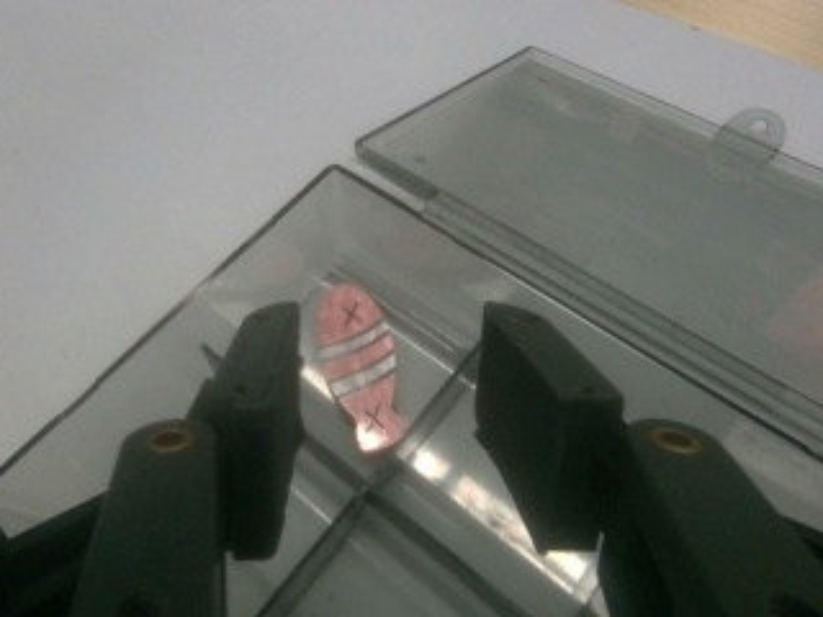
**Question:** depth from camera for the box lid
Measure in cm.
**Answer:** about 19.5 cm

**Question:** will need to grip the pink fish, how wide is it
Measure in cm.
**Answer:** about 2.3 cm

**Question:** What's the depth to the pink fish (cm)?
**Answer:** about 17.0 cm

